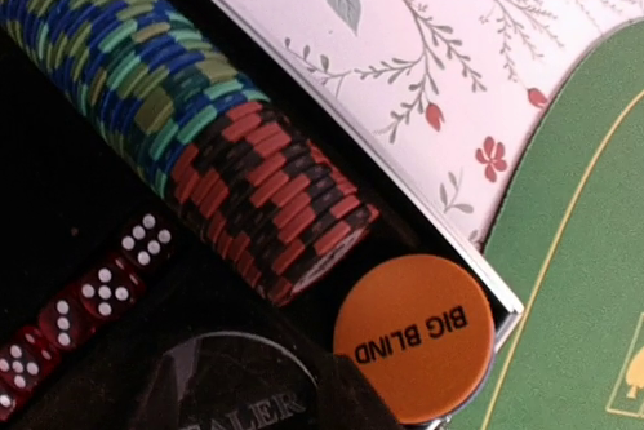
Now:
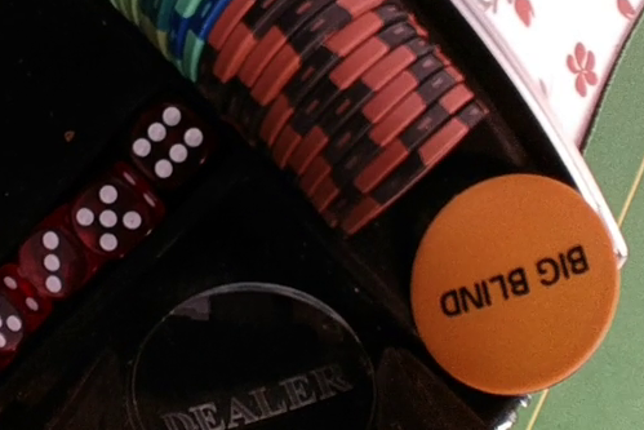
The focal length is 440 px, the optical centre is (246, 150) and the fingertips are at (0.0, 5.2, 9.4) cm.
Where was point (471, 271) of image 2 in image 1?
[377, 329]
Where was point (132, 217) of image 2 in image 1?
[121, 291]
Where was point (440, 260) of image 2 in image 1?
[355, 322]
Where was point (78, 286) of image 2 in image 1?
[82, 341]
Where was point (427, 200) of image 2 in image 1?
[345, 277]
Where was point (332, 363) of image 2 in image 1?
[287, 390]
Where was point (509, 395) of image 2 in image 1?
[415, 426]
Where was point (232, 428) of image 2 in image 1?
out of view
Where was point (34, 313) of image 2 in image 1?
[48, 361]
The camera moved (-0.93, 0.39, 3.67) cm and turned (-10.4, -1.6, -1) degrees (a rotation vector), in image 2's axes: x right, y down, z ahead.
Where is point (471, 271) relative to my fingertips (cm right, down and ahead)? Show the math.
Same point in image 1: (377, 329)
Lens distortion: too large to triangulate
Estimated depth ≈ 8.6 cm
Right of the camera ≈ 5.0 cm
Down from the camera ≈ 2.7 cm
From the fingertips = (right, down, depth) - fingertips = (5.0, 2.7, 8.6) - (0.0, 5.2, 9.4) = (5.0, -2.5, -0.8) cm
Is that point where the fingertips would close? no
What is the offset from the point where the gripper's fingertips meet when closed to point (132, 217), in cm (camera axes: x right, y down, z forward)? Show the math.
Same point in image 1: (121, 291)
Lens distortion: too large to triangulate
Estimated depth ≈ 8.4 cm
Right of the camera = (x - centre x) × depth / focal length = (132 - 246) × 8.4 / 440 = -2.2 cm
Down from the camera = (y - centre y) × depth / focal length = (217 - 150) × 8.4 / 440 = 1.3 cm
From the fingertips = (right, down, depth) - fingertips = (-2.2, 1.3, 8.4) - (0.0, 5.2, 9.4) = (-2.2, -3.9, -1.0) cm
Is that point where the fingertips would close? no
